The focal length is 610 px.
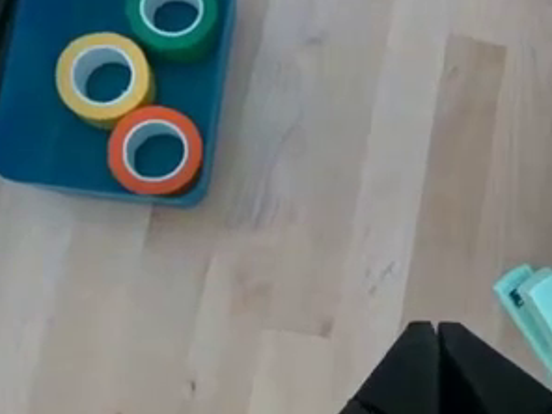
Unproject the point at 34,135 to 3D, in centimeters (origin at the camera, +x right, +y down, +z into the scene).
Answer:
(-15.9, -4.7, 43.9)

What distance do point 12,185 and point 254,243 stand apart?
170 millimetres

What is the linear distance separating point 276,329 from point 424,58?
235mm

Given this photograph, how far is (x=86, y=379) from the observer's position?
42.4cm

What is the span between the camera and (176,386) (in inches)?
16.57

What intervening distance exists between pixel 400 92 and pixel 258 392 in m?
0.245

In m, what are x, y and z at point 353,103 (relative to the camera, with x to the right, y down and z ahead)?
(0.060, -0.078, 0.458)

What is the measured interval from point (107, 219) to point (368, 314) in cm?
19.5

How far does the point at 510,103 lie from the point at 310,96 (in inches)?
6.14

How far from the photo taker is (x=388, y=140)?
45.1 centimetres

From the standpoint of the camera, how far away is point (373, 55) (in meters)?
0.465

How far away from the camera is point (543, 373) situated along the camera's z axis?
0.414 meters

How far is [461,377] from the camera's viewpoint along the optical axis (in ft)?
0.260

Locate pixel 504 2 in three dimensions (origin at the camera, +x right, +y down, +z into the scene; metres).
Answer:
(0.185, -0.166, 0.472)

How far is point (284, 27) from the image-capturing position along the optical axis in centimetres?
47.1

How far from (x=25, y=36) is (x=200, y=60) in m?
0.112

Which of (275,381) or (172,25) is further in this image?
(172,25)

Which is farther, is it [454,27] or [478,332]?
[454,27]

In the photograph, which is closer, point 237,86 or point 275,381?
point 275,381

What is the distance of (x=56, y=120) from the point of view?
1.489 ft

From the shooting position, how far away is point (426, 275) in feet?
1.413
